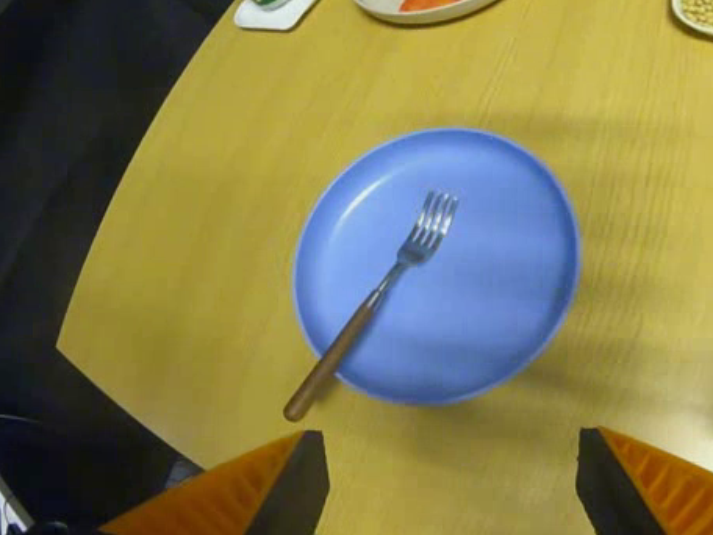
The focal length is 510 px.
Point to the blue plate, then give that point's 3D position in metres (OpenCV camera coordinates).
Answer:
(505, 288), at (0.096, 0.016, 0.321)

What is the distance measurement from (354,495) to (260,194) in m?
0.30

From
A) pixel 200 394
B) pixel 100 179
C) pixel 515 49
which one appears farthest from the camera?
pixel 100 179

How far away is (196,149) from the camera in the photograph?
0.54 metres

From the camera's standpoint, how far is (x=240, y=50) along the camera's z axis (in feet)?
1.90

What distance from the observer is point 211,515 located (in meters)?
0.10

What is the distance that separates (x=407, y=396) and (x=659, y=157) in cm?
25.2

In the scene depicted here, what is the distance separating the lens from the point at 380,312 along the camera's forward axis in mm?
361

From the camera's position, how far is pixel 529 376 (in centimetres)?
30.3

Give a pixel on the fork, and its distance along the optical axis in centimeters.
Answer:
(376, 296), 33.9 centimeters

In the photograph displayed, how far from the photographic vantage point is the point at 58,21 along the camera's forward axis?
75.7 cm

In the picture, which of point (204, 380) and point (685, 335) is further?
point (204, 380)

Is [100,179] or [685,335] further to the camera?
[100,179]

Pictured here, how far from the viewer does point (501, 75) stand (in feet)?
1.26

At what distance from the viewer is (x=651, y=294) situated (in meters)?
0.28

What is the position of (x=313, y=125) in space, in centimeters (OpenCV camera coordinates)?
(-4.4, -15.0, 46.4)

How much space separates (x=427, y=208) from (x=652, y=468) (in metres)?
0.28

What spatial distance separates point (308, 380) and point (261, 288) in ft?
0.44

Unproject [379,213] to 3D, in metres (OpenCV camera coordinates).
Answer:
(0.016, -0.046, 0.382)
